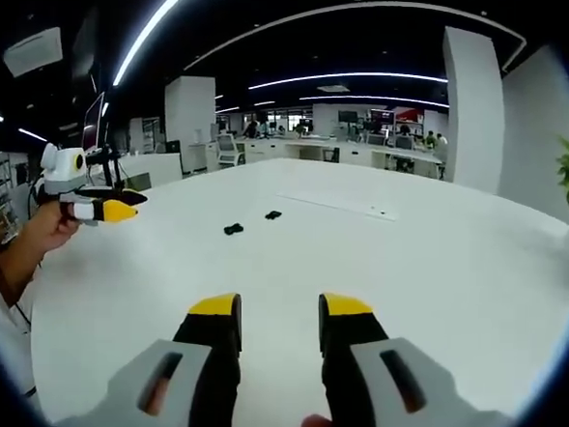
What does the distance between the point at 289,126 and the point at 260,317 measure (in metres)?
5.780

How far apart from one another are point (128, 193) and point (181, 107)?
4.791 meters

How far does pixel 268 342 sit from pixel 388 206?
1.314 feet

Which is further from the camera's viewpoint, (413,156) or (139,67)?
(139,67)

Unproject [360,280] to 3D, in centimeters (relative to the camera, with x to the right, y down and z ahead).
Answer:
(9.1, 8.0, 22.1)

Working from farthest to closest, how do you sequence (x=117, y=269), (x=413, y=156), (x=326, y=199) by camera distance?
(x=413, y=156) → (x=326, y=199) → (x=117, y=269)

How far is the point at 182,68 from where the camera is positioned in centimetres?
338.2

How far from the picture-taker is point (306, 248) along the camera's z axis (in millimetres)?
286

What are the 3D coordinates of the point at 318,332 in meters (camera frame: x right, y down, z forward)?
(0.030, 0.107, 0.158)

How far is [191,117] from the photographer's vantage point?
13.339ft

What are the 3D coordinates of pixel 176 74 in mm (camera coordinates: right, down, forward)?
(-2645, -3390, 3602)

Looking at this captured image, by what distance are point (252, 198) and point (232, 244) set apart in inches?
8.11

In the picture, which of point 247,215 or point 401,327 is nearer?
point 401,327

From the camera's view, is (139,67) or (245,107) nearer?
(139,67)

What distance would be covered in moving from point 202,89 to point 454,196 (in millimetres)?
5284

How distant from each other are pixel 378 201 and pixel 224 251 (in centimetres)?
36.8

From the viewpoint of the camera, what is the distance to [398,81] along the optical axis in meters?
3.502

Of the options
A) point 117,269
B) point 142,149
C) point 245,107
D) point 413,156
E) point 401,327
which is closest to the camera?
point 401,327

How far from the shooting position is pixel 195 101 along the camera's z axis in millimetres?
4012

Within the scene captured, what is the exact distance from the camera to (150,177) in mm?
1735

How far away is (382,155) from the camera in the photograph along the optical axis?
2.235 meters

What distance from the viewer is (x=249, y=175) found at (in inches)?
28.64

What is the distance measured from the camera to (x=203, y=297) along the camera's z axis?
19.5cm
